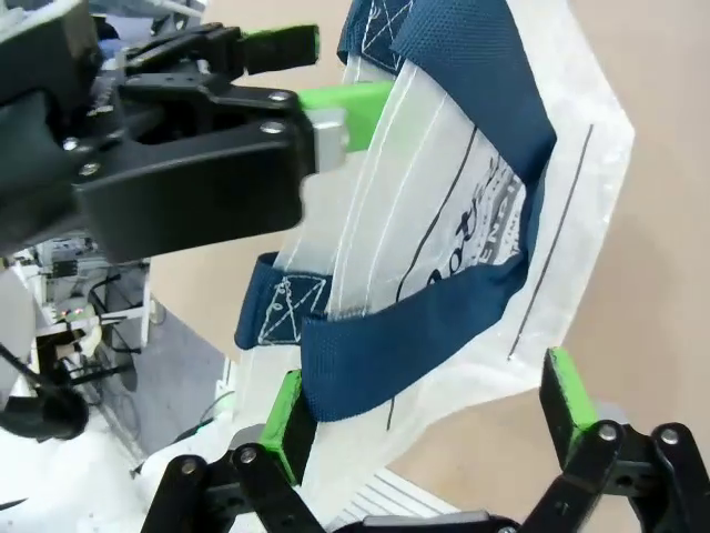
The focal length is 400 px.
Could you work out the distance between point (599, 254) and point (204, 178)?
Options: 7 inches | 12 inches
12 inches
Could you work out the distance between point (550, 368) and point (229, 24)?
Options: 54 inches | 38 inches | 27 inches
27 inches
How far is point (599, 254) from me, looking through this camera?
Options: 5 inches | 12 inches | 7 inches | 18 inches
12 inches
